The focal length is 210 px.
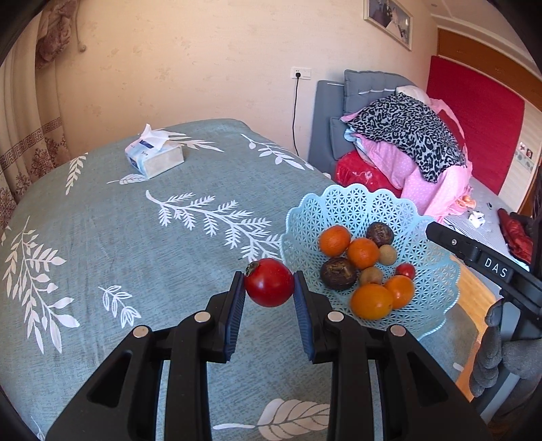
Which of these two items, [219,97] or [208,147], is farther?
[219,97]

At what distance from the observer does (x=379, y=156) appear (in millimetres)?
1176

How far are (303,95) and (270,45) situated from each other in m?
0.463

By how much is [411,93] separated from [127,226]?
2.220 meters

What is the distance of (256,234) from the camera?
0.273m

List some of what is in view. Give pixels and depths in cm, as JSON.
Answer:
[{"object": "light blue lattice basket", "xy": [369, 207], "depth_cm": 27.3}, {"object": "tissue box", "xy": [154, 157], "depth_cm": 34.2}, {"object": "teal leaf-print tablecloth", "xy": [101, 221], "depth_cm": 26.5}, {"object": "red tomato", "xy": [269, 282], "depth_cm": 10.7}]

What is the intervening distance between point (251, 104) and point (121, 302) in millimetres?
1312

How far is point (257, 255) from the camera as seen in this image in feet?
0.814

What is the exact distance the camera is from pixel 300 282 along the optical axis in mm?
104

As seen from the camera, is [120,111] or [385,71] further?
[385,71]

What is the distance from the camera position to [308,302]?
0.086 m

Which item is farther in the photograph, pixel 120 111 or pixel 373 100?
pixel 373 100

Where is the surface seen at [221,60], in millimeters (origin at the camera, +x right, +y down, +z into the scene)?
(-271, -929, 901)

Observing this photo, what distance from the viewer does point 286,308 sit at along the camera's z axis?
7.84 inches

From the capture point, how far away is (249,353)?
0.524ft

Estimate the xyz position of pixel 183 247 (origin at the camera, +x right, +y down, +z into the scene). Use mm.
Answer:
(-108, 29, 249)

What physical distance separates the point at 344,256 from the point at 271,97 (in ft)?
4.334

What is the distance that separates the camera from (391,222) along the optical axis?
0.261 metres
